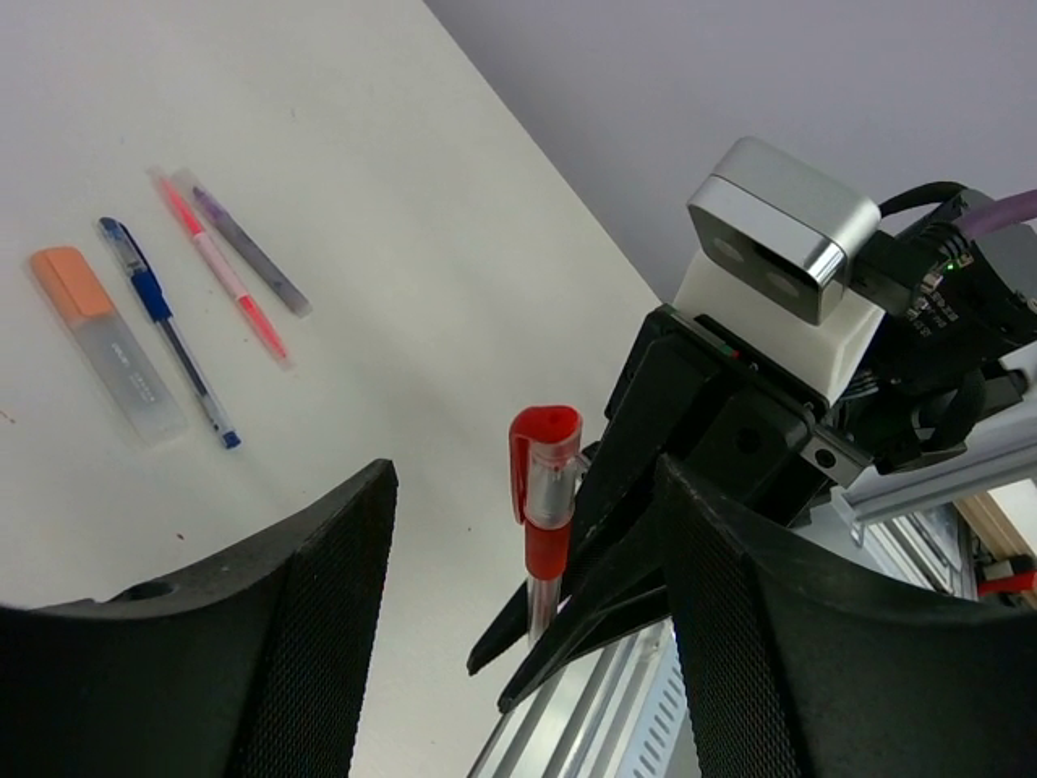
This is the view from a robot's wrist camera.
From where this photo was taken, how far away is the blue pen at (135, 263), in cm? Roughly 36.0 centimetres from the viewpoint.
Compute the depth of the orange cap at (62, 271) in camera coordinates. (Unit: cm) Around 32.4 centimetres.
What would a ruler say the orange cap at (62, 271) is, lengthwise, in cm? About 4.2 centimetres.
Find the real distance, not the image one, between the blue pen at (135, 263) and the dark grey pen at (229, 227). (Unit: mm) Roughly 67 millimetres in a straight line.
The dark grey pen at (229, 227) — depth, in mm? Close to 409 millimetres.
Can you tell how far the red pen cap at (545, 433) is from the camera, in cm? Around 11.2 centimetres.
